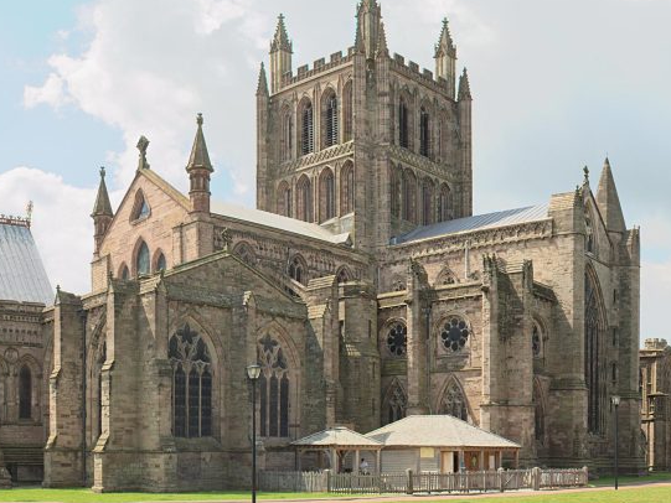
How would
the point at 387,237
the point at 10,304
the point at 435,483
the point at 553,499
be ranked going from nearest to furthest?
the point at 553,499 → the point at 435,483 → the point at 10,304 → the point at 387,237

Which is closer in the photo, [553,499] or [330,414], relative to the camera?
[553,499]

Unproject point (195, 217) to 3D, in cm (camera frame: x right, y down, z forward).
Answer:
(-752, -183, 5756)

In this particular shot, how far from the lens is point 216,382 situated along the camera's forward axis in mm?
48063

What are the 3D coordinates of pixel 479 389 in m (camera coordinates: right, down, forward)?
(7.29, 7.05, 55.91)

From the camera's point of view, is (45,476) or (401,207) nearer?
(45,476)

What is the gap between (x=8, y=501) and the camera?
122ft

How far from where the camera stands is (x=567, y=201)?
62544 millimetres

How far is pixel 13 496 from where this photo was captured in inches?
1590

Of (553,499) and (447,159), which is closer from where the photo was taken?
(553,499)

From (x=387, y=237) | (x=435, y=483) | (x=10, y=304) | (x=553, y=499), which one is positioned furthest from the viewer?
(x=387, y=237)

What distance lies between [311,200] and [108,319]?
32.4 meters

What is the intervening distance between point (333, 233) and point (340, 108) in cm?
888

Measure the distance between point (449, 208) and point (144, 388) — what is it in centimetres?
3934

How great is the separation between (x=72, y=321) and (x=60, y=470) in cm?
696

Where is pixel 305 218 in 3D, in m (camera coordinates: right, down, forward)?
(-2.11, -2.32, 76.16)

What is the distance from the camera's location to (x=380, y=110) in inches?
2868

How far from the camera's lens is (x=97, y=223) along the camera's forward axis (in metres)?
65.7

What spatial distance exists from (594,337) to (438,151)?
19997 mm

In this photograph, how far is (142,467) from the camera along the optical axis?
44455 millimetres

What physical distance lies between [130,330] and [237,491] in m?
8.16

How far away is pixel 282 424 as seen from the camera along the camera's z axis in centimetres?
5099

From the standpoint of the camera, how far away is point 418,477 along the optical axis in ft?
142
